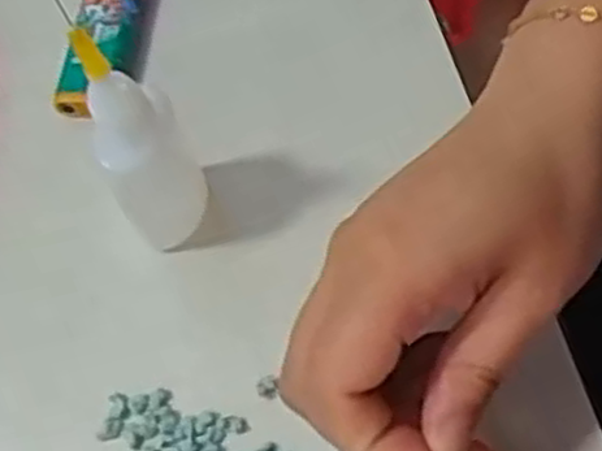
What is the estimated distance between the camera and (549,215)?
0.23 metres

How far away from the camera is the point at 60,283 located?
0.32 m

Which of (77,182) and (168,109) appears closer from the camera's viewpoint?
(168,109)

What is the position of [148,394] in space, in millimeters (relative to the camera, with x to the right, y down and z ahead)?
(-46, 52, 295)

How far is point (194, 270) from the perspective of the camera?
318 mm

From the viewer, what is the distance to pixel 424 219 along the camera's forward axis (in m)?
0.23

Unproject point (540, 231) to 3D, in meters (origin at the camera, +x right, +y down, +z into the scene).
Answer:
(0.059, 0.002, 0.226)

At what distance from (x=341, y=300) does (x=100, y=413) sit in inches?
4.15

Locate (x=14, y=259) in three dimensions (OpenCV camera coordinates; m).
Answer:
(-0.094, 0.011, 0.327)

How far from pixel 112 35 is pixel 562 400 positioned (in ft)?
0.68

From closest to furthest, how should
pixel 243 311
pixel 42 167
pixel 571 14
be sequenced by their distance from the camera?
pixel 571 14, pixel 243 311, pixel 42 167

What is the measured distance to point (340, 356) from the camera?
225 mm

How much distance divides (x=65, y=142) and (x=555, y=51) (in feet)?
0.58

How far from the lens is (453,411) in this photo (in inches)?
9.16

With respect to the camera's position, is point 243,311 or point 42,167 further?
point 42,167

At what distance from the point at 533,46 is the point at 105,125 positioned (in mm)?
124

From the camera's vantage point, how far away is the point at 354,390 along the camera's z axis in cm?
22.4

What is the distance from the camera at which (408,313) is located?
0.22 metres

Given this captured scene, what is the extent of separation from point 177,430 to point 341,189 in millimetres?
96

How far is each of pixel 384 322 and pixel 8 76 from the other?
0.20 m

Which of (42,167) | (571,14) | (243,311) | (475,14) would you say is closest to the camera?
(571,14)

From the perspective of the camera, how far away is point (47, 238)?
329 mm
